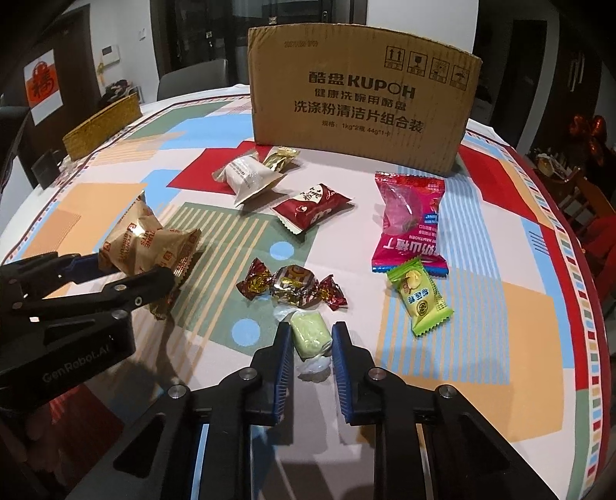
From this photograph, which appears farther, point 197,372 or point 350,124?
point 350,124

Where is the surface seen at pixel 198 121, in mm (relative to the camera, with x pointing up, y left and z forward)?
(277, 219, 360)

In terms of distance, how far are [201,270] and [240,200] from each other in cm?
6.6

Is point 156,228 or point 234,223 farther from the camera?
point 234,223

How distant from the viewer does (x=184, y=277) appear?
0.152 meters

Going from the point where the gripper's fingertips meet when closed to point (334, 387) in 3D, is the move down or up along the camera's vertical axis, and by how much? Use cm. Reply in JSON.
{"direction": "down", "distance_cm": 2.8}

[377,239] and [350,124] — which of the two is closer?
[377,239]

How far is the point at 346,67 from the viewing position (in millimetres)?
163

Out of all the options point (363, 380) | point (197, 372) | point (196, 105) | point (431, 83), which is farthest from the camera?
point (196, 105)

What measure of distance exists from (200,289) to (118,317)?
3.14 inches

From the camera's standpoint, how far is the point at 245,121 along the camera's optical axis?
33.2 cm

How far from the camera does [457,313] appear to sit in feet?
0.448

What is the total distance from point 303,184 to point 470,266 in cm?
16.4

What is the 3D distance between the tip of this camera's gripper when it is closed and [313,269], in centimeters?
4.4

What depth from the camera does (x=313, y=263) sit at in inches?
6.31

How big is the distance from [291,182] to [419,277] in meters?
0.145

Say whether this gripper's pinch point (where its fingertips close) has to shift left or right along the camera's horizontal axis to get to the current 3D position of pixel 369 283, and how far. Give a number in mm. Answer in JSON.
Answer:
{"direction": "right", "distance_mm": 36}

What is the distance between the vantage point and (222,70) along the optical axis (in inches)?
24.96

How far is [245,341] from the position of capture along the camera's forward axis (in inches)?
5.01

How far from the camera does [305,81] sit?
0.184 m

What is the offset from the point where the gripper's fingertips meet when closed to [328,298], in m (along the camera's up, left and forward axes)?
(0.017, -0.009, 0.008)

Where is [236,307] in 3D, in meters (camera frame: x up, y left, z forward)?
(-0.026, 0.046, 0.140)

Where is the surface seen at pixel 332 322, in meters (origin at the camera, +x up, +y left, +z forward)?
(-0.033, -0.012, 0.135)

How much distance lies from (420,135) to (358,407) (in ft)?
0.802

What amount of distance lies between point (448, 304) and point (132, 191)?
13.65 inches

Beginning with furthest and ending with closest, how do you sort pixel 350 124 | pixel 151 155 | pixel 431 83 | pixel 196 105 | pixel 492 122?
1. pixel 492 122
2. pixel 196 105
3. pixel 151 155
4. pixel 350 124
5. pixel 431 83

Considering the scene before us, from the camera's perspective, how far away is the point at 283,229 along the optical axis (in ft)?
0.586
